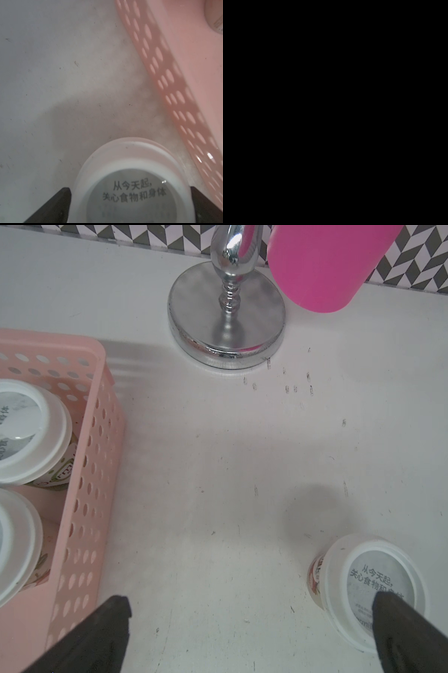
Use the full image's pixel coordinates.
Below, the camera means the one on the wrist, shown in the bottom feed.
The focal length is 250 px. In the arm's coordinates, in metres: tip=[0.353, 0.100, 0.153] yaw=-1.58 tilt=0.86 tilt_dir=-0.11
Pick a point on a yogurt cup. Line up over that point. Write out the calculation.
Yogurt cup: pixel (359, 582)
Spot straight below the gripper: (219, 583)
Error right in the image ~ 0.095 m
Error up in the image ~ 0.005 m
Image right, in the arm's axes = (cos(yaw), sin(yaw)) = (cos(-1.58), sin(-1.58)) = (-0.009, -1.000)
Image up, in the arm's axes = (-sin(yaw), cos(yaw)) = (1.000, -0.009)
Move = error right * image right + error up * image up = 0.095 * (-0.009, -1.000) + 0.005 * (1.000, -0.009) = (0.004, -0.095) m
New position = tip + move = (0.353, 0.100) + (0.004, -0.095) = (0.357, 0.005) m
Distance to move = sqrt(0.004**2 + (-0.095)**2) = 0.095 m
Lined up to begin with (within 0.02 m)? 0.095 >= 0.02, so no
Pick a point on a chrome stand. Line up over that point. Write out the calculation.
Chrome stand: pixel (227, 326)
Spot straight below the gripper: (219, 583)
Error right in the image ~ 0.000 m
Error up in the image ~ 0.264 m
Image right, in the arm's axes = (cos(yaw), sin(yaw)) = (cos(-1.58), sin(-1.58)) = (-0.009, -1.000)
Image up, in the arm's axes = (-sin(yaw), cos(yaw)) = (1.000, -0.009)
Move = error right * image right + error up * image up = 0.000 * (-0.009, -1.000) + 0.264 * (1.000, -0.009) = (0.264, -0.002) m
New position = tip + move = (0.353, 0.100) + (0.264, -0.002) = (0.617, 0.098) m
Distance to move = sqrt(0.264**2 + (-0.002)**2) = 0.264 m
Lined up to begin with (within 0.02 m)? 0.264 >= 0.02, so no
